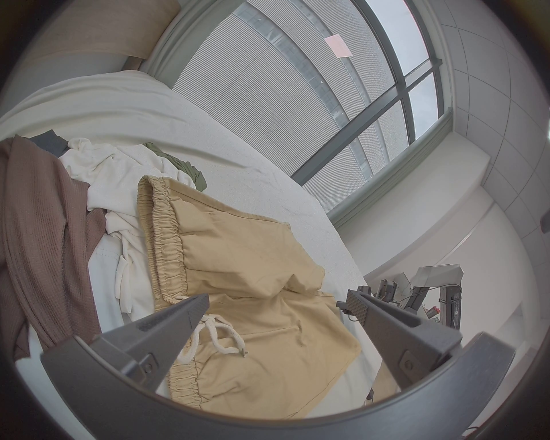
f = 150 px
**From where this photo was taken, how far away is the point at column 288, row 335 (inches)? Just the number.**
9.2

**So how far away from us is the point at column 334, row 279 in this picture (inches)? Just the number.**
21.8

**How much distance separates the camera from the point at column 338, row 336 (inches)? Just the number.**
11.9

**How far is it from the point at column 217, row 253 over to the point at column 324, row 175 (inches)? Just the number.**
61.9

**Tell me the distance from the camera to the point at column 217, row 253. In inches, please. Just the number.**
6.5

